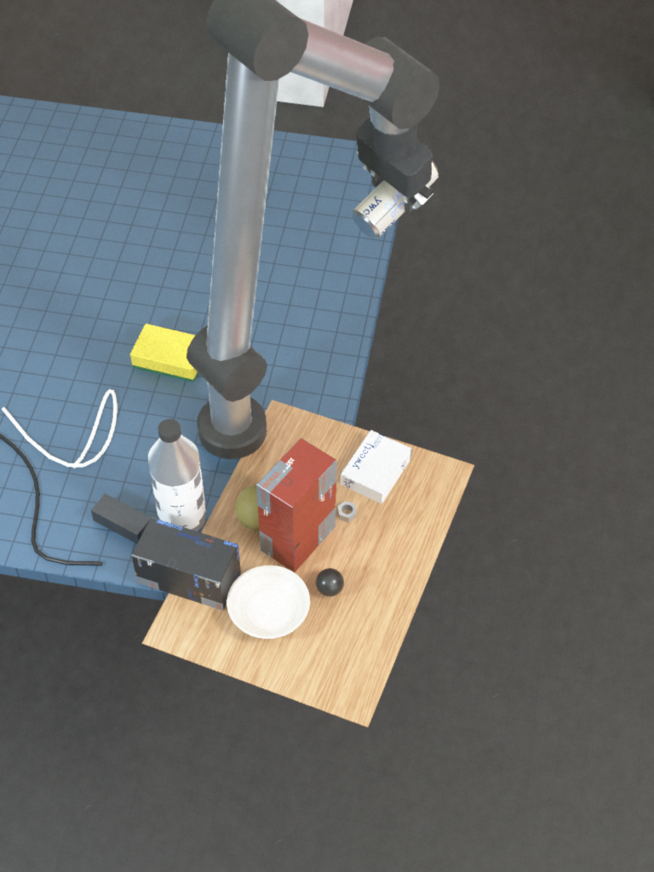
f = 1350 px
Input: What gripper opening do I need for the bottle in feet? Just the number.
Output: 0.2
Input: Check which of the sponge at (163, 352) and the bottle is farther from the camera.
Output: sponge
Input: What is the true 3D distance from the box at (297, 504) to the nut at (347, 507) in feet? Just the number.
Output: 0.7
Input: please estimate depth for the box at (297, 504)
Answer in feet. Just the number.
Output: 5.8
